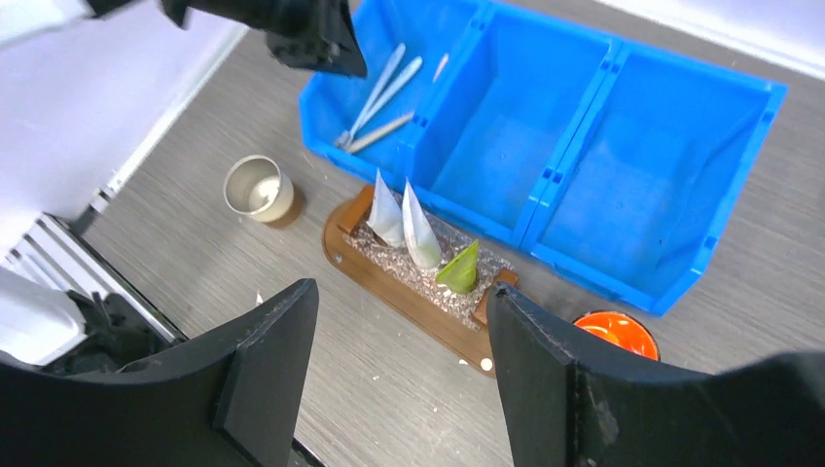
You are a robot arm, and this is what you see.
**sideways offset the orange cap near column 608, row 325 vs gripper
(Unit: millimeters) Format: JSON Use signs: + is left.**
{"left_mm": -192}

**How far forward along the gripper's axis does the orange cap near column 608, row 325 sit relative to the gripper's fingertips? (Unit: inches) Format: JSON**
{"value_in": 4}

